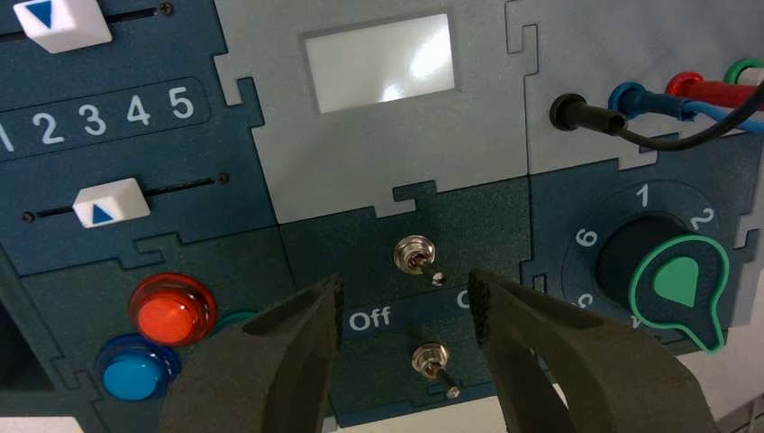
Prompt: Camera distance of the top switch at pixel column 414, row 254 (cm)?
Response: 15.7 centimetres

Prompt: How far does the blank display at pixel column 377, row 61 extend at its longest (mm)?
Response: 50 millimetres

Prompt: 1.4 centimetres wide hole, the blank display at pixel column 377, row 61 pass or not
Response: No

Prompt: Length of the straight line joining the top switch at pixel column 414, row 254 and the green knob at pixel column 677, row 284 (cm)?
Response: 10.6 centimetres

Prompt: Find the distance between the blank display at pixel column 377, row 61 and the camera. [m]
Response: 0.135 metres

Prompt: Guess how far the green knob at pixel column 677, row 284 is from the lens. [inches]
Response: 6.1 inches

